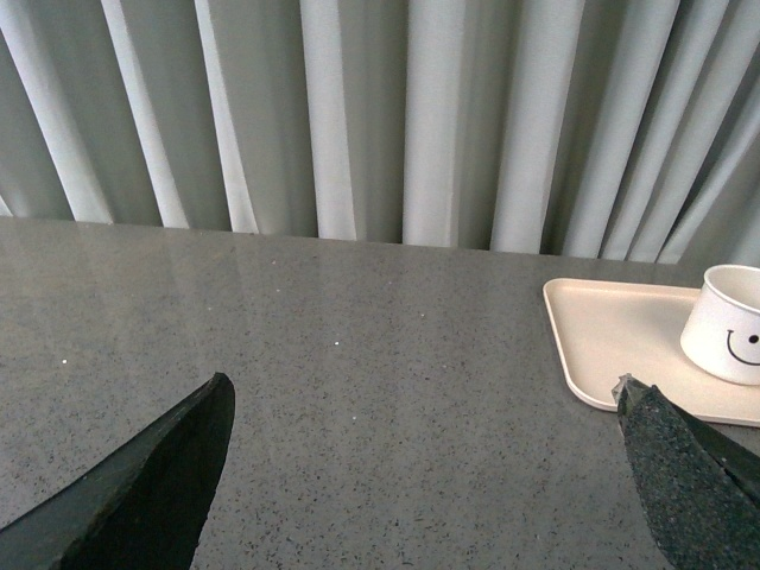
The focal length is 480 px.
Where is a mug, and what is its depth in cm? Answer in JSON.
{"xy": [727, 340], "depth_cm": 42.0}
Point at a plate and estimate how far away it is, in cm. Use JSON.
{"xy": [606, 344], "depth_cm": 49.7}
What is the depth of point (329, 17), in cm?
53.0
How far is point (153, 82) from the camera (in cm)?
61.0
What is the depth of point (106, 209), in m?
0.75
